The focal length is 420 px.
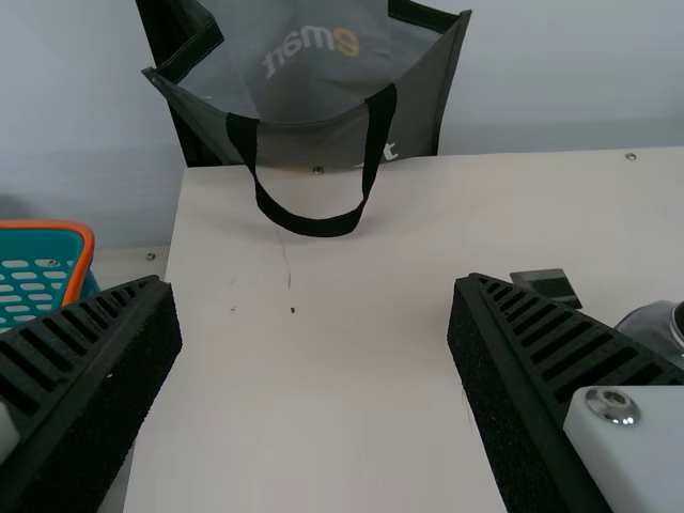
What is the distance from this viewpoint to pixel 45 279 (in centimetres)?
45.4

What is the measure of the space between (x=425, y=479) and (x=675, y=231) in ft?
1.401

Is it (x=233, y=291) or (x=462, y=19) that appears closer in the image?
(x=462, y=19)

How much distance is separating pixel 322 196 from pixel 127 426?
432 mm

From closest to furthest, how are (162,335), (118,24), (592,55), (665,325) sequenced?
(162,335)
(665,325)
(118,24)
(592,55)

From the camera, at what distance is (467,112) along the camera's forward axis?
0.745 meters

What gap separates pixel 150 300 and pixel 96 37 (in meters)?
0.618

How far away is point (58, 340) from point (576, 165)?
0.626m

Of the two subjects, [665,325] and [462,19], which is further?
[462,19]

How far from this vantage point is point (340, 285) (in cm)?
42.7

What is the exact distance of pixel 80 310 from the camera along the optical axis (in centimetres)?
9.7

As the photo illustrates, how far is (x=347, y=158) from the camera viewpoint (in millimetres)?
483

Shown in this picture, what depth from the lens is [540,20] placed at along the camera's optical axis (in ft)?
2.069

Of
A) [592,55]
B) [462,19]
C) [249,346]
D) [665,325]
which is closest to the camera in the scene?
[665,325]

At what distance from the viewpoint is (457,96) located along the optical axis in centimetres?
71.8

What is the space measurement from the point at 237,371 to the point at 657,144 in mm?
951

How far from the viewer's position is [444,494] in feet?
1.022

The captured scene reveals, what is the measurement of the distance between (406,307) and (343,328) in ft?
0.221

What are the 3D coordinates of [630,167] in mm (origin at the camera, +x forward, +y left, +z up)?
(566, -395, 114)

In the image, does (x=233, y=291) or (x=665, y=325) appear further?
(x=233, y=291)

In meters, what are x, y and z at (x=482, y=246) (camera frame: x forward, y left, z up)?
(0.467, -0.157, 0.004)

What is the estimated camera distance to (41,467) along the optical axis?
0.200 feet

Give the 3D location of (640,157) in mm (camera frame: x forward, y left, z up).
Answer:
(582, -421, 130)
